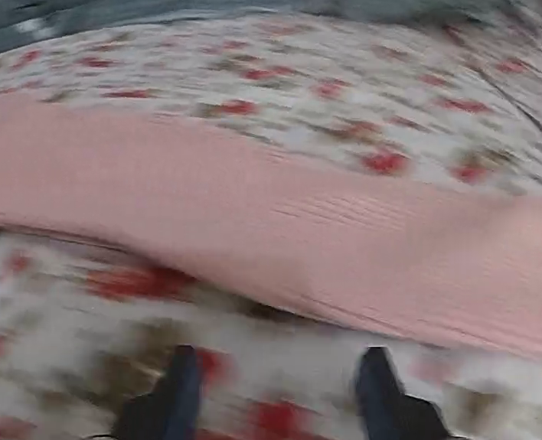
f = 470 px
How far back from the lens is the spot at (73,118) (centimetres)? A rough figure will do. Just the number.
=> 27
is the spot at (370,324) nearer to camera compared to the spot at (212,156)
=> yes
What's the front-to-back distance from the spot at (477,308) to the spot at (215,158), relative to the camera (centimetres)? A rough figure will do. Just the number.
=> 8
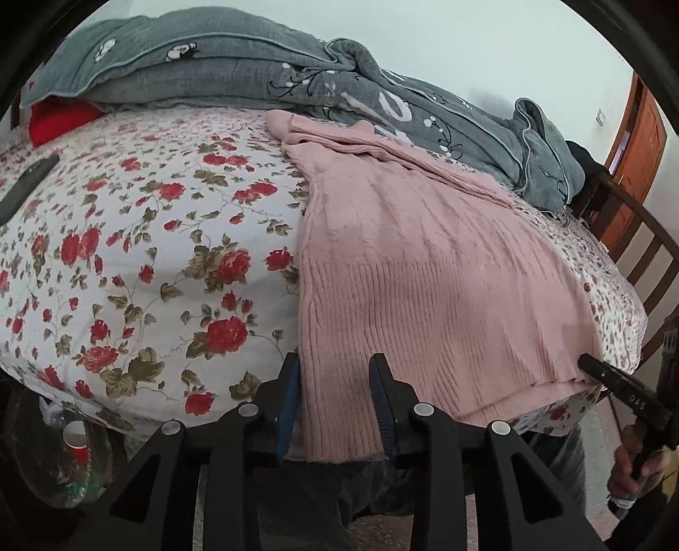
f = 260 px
How far back from the lens is the spot at (187,286) (centimetres)? A rough figure will do. Just the number.
=> 13
is the spot at (291,294) nearer to camera compared to the spot at (174,397)
=> no
